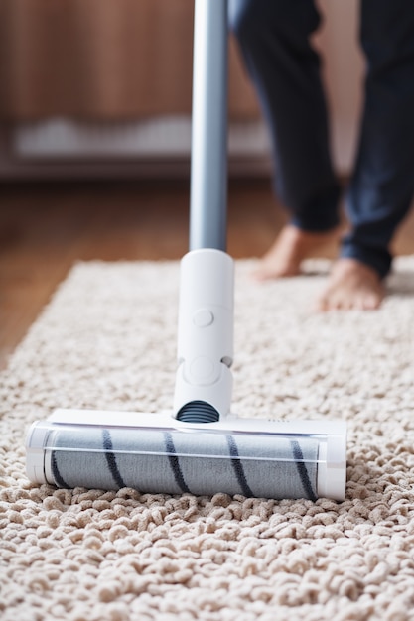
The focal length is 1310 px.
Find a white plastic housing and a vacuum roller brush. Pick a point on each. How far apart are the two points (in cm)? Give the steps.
White plastic housing: at (205, 330), depth: about 108.2 cm
Vacuum roller brush: at (188, 454), depth: about 100.9 cm
Gap across the image: about 9.5 cm
Depth gap = 108.2 - 100.9 = 7.3 cm
Total distance = sqrt(gap across the image^2 + depth gap^2) = sqrt(9.5^2 + 7.3^2) = 12.0 cm
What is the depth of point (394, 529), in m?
0.985
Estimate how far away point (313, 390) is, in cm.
128.8
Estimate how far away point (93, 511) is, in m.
1.012
